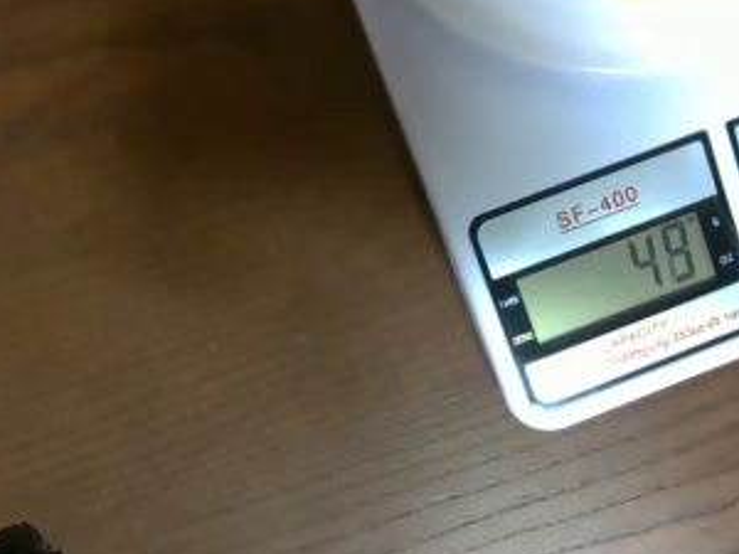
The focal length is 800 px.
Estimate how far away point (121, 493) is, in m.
0.225
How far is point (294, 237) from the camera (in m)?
0.226
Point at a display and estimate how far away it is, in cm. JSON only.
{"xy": [644, 267], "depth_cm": 21.3}
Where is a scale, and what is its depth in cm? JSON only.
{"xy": [708, 156], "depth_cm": 21.0}
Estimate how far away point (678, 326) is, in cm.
21.6
